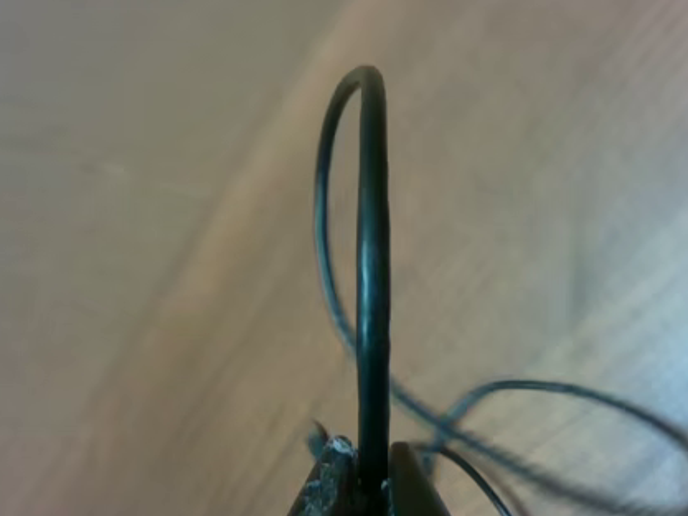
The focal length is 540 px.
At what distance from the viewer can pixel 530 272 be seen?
1.032ft

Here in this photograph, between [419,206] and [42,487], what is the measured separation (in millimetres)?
768

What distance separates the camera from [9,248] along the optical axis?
543mm

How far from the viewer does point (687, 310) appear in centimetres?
25.0

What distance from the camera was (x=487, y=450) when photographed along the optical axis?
0.313 meters

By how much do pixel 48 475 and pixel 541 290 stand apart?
80.6 cm

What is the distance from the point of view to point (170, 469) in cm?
56.9

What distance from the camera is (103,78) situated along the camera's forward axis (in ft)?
1.547

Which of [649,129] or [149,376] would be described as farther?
[149,376]

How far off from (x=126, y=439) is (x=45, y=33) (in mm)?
449

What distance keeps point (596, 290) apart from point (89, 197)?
470 mm

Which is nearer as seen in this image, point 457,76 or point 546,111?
point 546,111

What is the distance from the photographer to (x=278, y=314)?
0.484 meters

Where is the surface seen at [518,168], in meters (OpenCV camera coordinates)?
(0.111, -0.056, 0.333)

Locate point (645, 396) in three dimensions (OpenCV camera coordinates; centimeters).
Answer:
(15.2, 7.0, 25.6)

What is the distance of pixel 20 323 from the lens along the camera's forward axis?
610mm

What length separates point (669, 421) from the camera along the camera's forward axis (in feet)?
0.810

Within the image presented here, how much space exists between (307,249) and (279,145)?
0.123 m

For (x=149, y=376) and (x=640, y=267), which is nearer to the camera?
(x=640, y=267)

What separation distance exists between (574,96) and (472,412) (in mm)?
203

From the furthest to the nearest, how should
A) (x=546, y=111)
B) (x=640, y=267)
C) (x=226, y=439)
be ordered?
(x=226, y=439)
(x=546, y=111)
(x=640, y=267)

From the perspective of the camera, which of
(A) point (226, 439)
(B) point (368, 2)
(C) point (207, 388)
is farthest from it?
(C) point (207, 388)

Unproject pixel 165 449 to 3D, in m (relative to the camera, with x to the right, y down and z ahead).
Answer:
(-0.189, 0.205, 0.582)
